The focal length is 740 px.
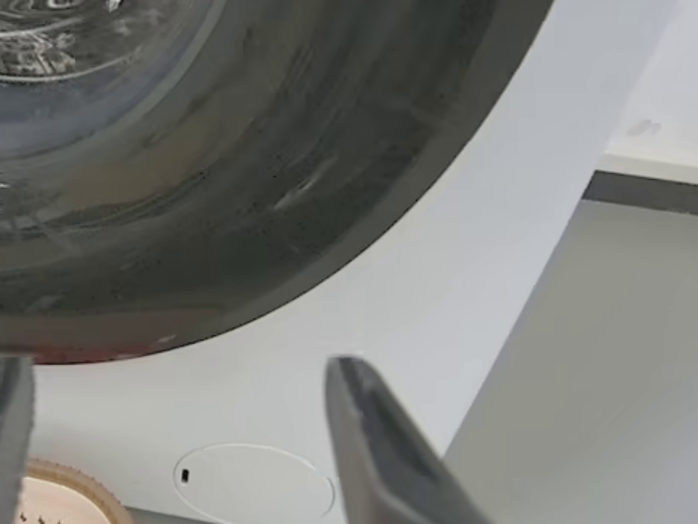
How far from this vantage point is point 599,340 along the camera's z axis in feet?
2.83

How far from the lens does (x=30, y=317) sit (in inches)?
14.12

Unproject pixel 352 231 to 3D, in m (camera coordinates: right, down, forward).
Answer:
(0.000, -0.012, 0.308)

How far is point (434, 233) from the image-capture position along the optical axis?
37.4 centimetres

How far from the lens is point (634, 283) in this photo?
0.96 meters

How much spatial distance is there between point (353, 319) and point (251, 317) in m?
0.08

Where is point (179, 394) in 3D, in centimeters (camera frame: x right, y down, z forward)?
(-10.6, 8.3, 45.7)

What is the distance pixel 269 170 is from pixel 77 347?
0.15m

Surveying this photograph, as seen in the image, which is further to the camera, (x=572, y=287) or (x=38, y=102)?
(x=572, y=287)

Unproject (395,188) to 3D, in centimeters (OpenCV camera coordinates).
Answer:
(1.6, -2.7, 29.5)

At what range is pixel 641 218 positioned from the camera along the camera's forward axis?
1068 millimetres

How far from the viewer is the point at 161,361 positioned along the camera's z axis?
0.44 m

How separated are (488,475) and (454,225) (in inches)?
15.19

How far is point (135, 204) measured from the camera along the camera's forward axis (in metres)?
0.33

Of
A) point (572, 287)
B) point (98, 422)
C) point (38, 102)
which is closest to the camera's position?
point (38, 102)

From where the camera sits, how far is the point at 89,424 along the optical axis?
477 millimetres

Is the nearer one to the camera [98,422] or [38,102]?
[38,102]

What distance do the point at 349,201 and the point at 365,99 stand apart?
4.0 cm

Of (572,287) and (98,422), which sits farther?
(572,287)

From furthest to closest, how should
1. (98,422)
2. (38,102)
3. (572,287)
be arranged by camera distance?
(572,287) > (98,422) > (38,102)

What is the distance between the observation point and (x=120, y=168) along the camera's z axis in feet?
1.08

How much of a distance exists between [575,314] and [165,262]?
64.6 cm

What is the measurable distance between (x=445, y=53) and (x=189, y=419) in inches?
11.77
